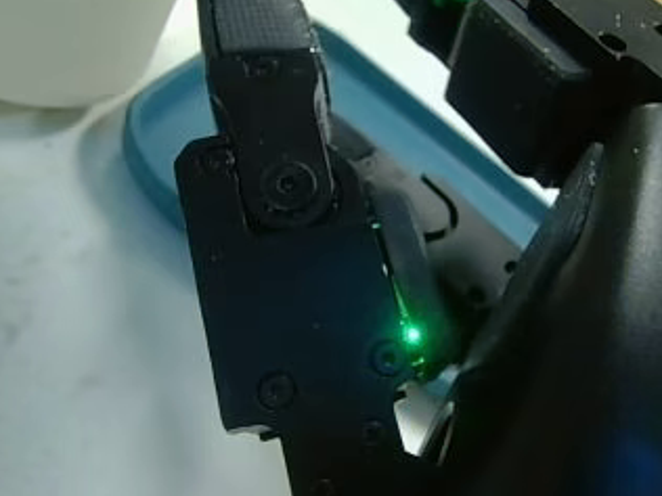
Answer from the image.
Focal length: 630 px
What depth does the camera see the point at (208,476) at? 13.9cm
Find the distance between the point at (13,432) and the camera. 12.2cm
Give me the range from the camera to the point at (160,149). 19.1cm
camera distance: the point at (97,476) less than the point at (164,86)? Yes or no? yes
